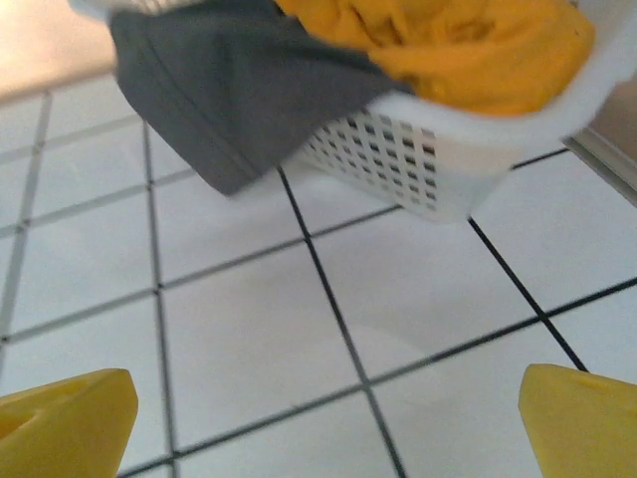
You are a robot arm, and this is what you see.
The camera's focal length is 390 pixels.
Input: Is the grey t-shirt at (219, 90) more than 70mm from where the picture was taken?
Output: Yep
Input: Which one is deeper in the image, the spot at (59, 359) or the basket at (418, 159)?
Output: The spot at (59, 359)
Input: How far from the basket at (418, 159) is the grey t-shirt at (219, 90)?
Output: 97mm
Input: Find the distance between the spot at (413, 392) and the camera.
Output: 190mm
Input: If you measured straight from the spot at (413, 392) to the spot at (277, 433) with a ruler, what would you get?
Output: 68mm
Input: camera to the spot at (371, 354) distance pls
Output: 204mm
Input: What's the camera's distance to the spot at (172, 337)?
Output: 225mm
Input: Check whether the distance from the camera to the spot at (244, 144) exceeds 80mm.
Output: Yep
